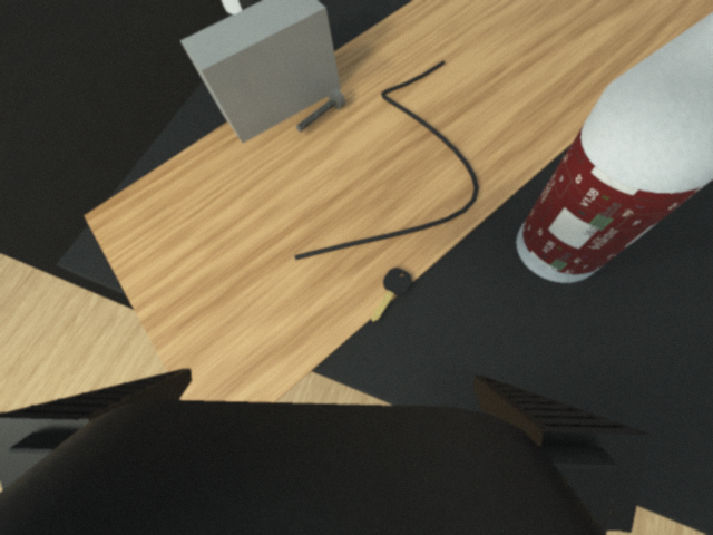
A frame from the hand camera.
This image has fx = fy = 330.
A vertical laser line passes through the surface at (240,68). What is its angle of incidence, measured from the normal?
90°

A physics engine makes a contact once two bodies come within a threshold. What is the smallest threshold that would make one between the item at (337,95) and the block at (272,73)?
1.2cm

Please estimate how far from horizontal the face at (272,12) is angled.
0°

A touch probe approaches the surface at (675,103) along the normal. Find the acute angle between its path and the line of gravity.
64°

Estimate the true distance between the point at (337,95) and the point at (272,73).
6.4cm

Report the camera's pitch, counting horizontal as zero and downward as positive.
64°

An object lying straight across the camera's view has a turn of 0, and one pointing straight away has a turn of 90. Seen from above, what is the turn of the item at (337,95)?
44°

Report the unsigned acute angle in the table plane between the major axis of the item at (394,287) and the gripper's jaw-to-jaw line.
58°

